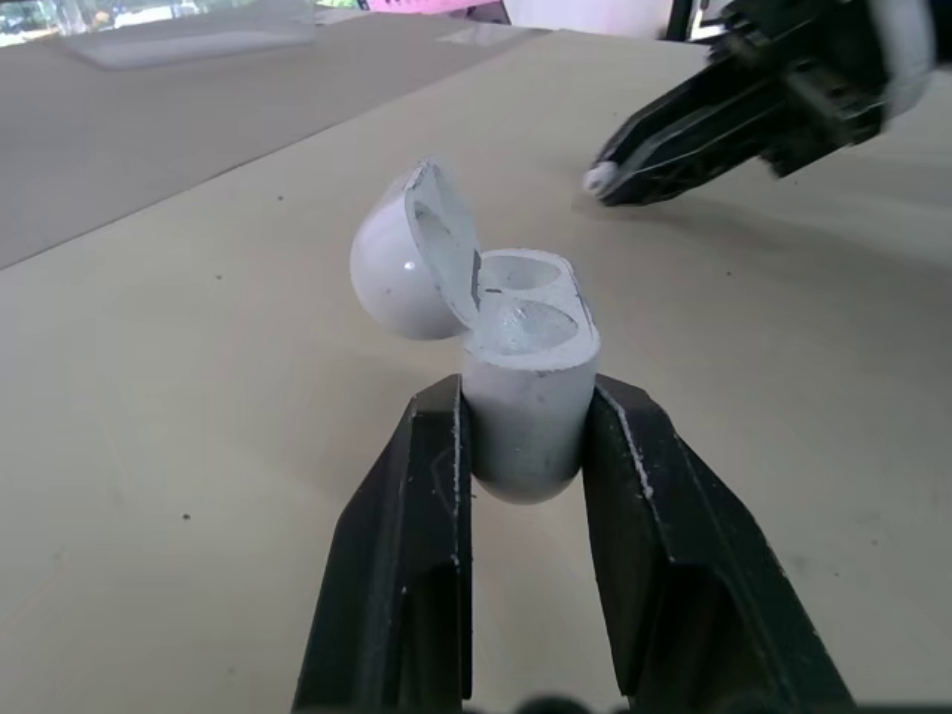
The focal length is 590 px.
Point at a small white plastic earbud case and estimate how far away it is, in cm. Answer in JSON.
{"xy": [424, 281], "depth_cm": 7.1}
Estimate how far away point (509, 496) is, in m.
0.087
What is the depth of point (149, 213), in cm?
23.7
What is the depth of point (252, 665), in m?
0.097
